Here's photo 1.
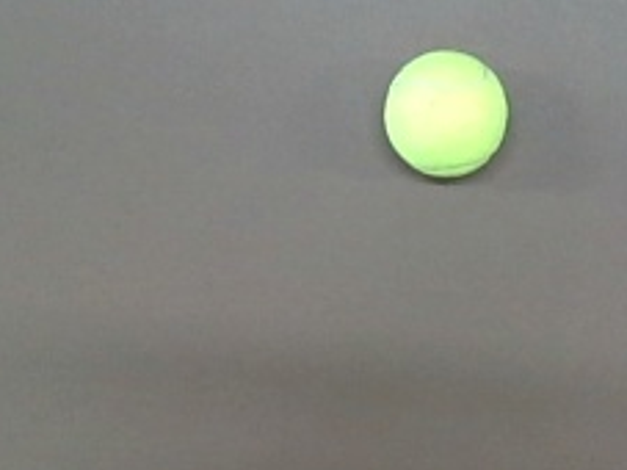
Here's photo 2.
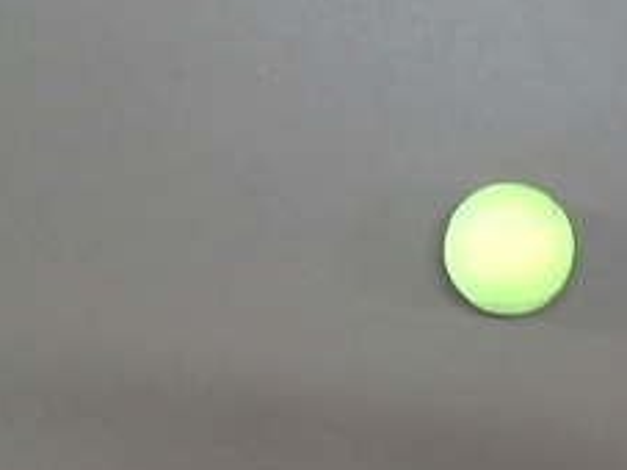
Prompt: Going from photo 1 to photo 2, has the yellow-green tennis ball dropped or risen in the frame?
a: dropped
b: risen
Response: a

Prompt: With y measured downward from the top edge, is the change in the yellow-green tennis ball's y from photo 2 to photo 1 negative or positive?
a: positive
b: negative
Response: b

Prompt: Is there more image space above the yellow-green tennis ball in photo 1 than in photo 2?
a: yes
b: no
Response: b

